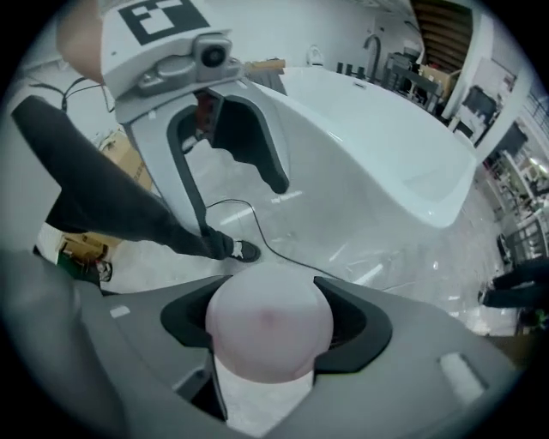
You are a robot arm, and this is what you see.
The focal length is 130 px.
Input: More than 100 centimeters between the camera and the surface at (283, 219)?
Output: no
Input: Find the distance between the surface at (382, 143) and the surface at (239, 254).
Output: ~91.8 centimeters
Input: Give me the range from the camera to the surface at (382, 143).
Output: ~52.3 centimeters
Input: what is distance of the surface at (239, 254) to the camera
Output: ~55.6 centimeters
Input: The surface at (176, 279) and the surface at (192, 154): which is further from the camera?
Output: the surface at (192, 154)
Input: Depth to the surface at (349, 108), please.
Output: ~61.0 centimeters
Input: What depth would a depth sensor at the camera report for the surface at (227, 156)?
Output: ~102.8 centimeters
